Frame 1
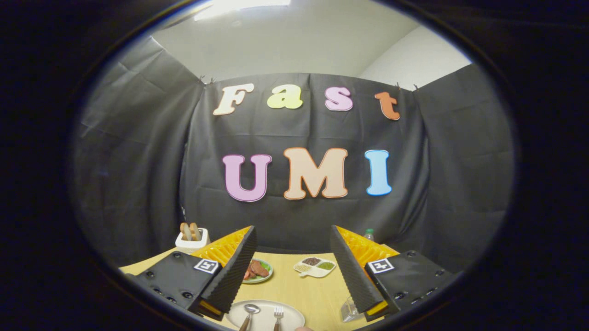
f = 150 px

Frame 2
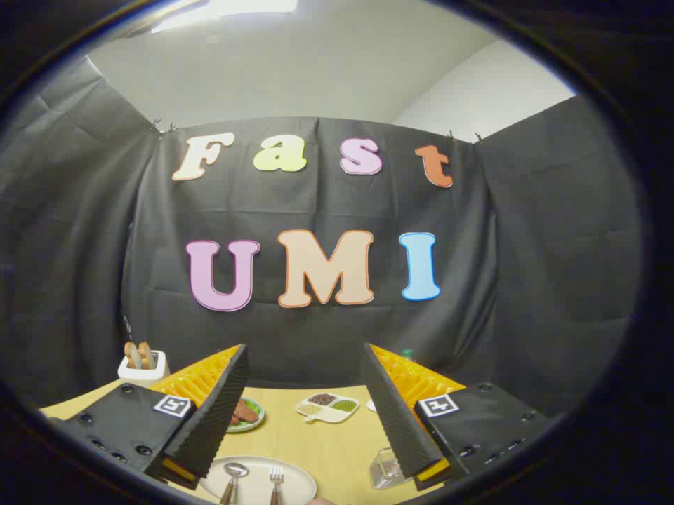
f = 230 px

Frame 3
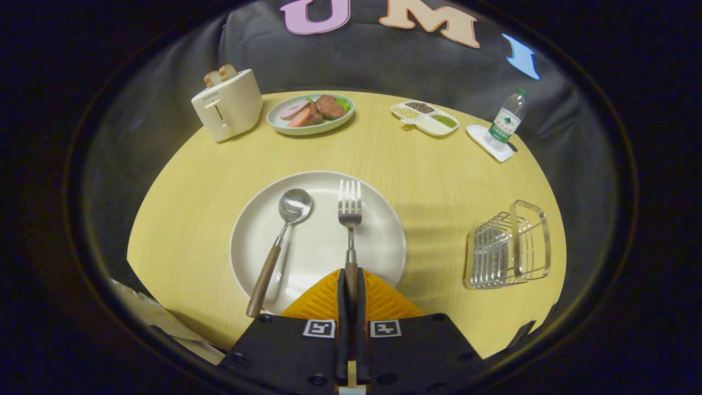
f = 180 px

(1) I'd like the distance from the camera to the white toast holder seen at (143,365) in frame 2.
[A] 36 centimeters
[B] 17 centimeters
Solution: A
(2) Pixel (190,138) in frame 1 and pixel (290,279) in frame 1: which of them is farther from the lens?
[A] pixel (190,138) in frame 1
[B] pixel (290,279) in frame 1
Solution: A
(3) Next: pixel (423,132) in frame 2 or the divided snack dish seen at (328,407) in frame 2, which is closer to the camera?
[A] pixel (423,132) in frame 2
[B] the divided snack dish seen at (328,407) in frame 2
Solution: B
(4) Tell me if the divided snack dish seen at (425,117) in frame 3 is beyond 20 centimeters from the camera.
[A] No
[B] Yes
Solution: B
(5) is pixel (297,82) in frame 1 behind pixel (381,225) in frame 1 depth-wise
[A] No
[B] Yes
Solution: B
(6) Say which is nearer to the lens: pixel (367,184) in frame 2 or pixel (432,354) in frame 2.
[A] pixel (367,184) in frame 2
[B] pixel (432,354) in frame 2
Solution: B
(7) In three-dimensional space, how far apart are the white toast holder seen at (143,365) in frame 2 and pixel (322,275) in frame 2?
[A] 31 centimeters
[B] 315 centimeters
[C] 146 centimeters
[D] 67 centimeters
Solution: D
